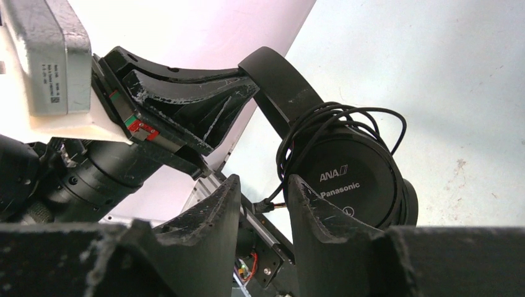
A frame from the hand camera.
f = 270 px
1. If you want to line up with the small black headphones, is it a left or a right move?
Right
